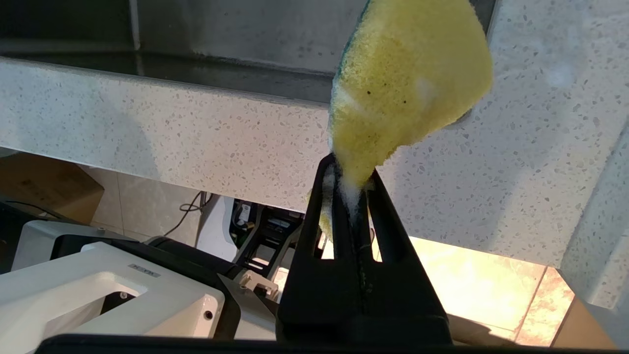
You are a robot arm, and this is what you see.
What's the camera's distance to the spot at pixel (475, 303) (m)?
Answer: 1.222 meters.
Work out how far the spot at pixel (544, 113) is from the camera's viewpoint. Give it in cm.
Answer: 22.5 centimeters.
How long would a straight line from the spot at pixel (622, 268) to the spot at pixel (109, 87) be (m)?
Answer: 0.445 meters.
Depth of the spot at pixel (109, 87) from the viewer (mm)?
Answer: 310 millimeters.
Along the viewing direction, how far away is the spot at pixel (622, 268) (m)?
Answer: 0.207 meters.
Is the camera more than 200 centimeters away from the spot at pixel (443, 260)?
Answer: No.
